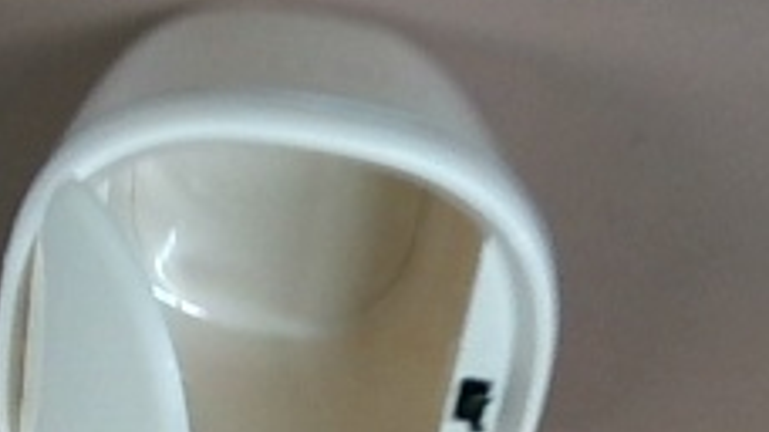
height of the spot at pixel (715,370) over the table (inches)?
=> 0.0 inches
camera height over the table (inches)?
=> 16.0 inches
